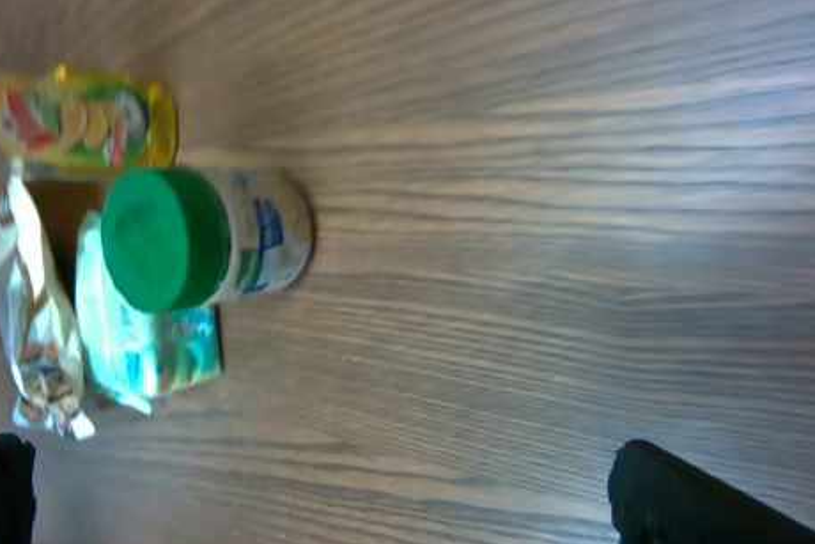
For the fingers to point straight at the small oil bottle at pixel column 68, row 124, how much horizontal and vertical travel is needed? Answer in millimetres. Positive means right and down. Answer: (-145, -8)
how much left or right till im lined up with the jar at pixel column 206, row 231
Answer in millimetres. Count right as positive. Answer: -56
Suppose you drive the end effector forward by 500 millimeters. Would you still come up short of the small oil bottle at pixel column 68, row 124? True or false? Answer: False.
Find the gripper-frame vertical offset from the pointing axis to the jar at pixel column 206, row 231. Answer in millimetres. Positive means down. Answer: 20
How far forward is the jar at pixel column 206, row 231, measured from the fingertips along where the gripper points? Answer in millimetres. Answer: 154
